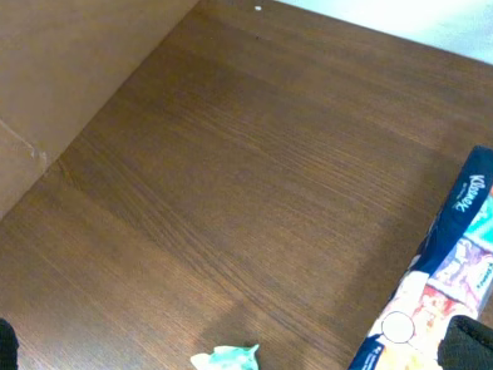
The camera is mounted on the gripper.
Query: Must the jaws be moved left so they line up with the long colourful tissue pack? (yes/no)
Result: No
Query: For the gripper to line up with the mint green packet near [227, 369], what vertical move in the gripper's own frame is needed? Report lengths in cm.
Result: down by 23.7
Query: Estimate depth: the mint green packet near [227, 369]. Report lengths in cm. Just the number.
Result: 37.6
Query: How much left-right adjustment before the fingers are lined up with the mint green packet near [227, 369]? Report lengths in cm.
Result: left by 1.5
